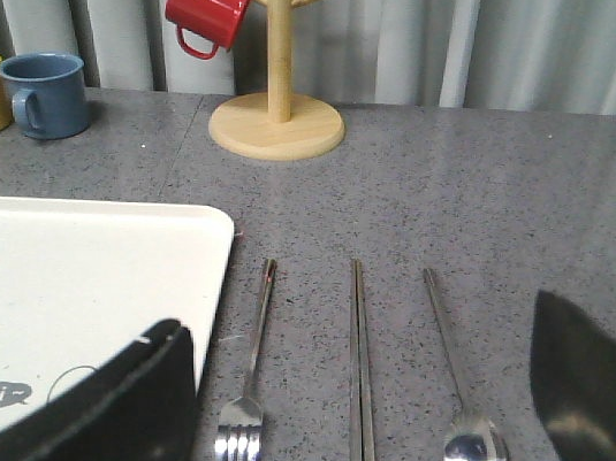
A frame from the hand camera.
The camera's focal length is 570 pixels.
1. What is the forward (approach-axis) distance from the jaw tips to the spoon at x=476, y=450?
152 mm
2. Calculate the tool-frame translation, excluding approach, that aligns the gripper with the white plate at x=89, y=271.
201 mm to the left and 126 mm down
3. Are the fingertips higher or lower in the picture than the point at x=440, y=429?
higher
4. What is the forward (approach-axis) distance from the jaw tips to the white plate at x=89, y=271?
276 mm
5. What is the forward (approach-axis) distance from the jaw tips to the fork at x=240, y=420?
160 mm
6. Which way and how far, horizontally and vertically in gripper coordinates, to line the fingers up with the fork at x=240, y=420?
70 mm to the left and 159 mm down
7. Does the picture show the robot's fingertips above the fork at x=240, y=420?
yes
